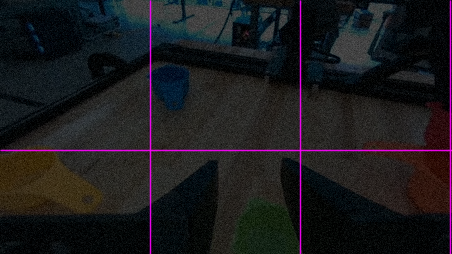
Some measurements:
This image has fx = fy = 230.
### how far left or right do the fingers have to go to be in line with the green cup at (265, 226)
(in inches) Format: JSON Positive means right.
{"right_in": 1.1}

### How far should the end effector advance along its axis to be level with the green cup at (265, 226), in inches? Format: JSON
{"estimate_in": 3.6}

